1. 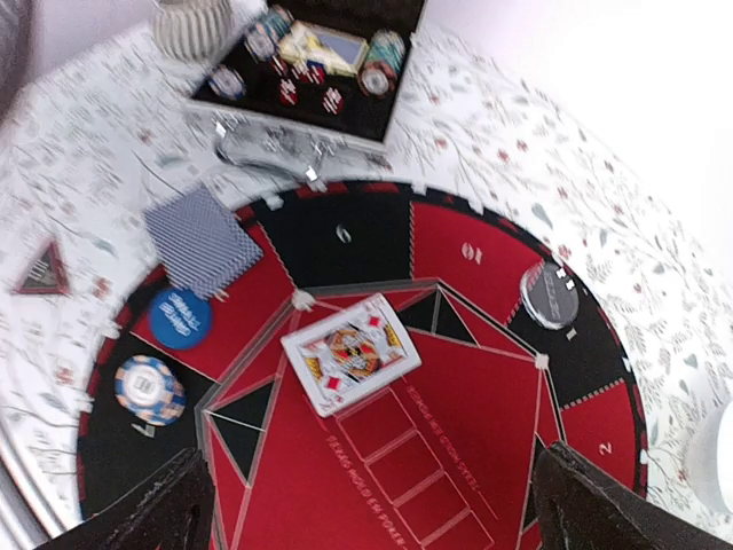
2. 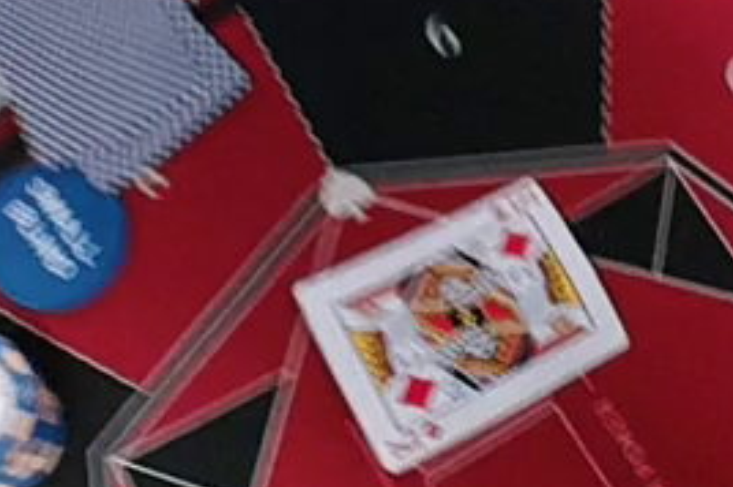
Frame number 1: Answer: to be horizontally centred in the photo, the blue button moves right.
